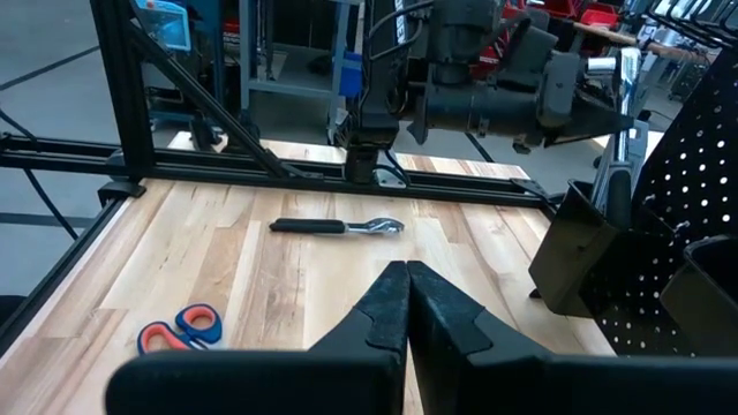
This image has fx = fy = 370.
> distance camera the surface at (85, 120)
[m]
I'd say 2.36m.
> How far is the surface at (429, 110) from the surface at (217, 39) in m?
Around 2.21m.
> Report the depth value at the surface at (596, 106). [m]
About 0.37m from the camera.
> Please report the distance between the lens and the surface at (429, 110). [m]
It's about 0.40m away.
> Identify whichever of the surface at (171, 44) and the surface at (253, 243) lies farther from the camera.
The surface at (171, 44) is farther.
> Of the surface at (217, 39) and the surface at (405, 337), which sits deeper in the scene?
The farther one is the surface at (217, 39).
